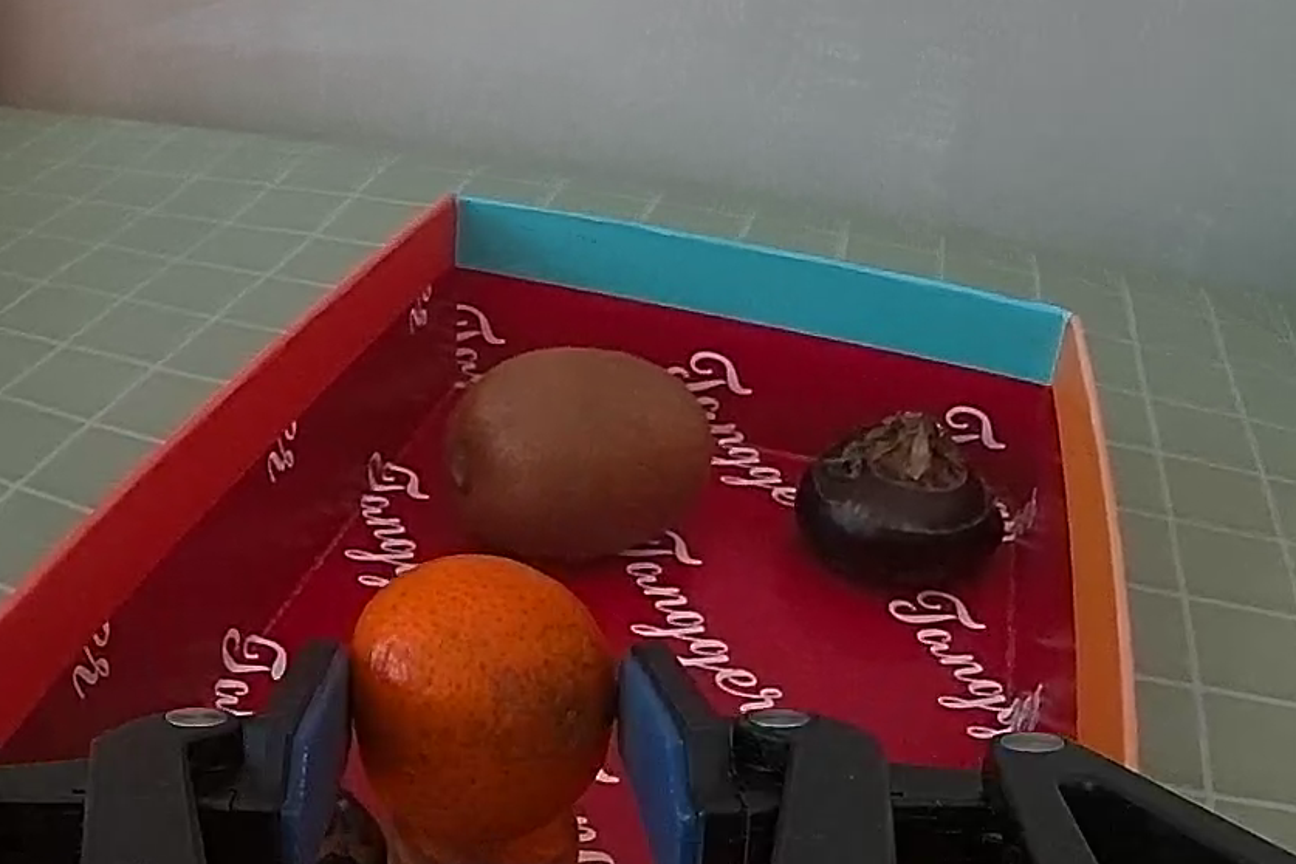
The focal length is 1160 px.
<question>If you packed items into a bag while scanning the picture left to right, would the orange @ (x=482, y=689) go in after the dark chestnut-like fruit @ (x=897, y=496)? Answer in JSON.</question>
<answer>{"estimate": "no"}</answer>
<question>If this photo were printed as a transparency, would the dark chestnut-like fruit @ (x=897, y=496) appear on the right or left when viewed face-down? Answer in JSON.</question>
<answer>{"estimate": "left"}</answer>
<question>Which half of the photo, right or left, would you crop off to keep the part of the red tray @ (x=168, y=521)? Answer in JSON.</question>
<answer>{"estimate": "right"}</answer>
